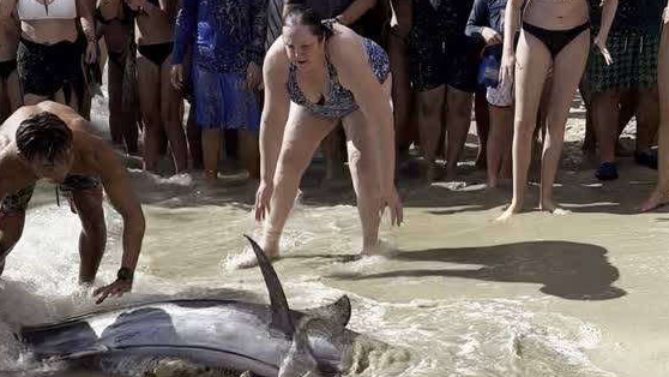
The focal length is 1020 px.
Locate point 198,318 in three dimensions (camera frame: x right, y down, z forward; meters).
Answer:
(-0.58, 0.55, 4.32)

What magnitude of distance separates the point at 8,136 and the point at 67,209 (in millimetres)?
3134

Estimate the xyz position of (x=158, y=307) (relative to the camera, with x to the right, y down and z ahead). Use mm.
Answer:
(-761, 517, 4423)

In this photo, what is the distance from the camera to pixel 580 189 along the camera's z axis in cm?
736

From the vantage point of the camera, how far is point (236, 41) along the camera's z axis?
24.6 ft

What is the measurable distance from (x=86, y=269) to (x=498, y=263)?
2.26 metres

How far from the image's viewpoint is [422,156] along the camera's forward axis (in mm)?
8563

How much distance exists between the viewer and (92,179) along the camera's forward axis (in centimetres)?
509

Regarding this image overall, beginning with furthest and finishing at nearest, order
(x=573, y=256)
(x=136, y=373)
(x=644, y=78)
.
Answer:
(x=644, y=78), (x=573, y=256), (x=136, y=373)

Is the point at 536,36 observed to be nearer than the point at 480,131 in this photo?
Yes

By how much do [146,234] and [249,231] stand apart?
71 cm

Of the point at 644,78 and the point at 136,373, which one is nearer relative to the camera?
the point at 136,373

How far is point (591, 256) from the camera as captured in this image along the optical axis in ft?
18.8

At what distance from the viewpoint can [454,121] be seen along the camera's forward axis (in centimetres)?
766

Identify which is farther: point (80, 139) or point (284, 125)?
point (284, 125)

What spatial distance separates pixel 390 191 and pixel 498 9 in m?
2.06

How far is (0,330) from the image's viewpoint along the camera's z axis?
448cm

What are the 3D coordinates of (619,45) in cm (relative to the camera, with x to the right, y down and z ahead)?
(211, -106, 757)

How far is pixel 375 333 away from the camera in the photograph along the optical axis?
4652mm

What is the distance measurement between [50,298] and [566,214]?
329cm

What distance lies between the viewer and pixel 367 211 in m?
5.96

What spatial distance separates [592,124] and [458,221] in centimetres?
209

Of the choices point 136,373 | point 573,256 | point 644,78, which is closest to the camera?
point 136,373
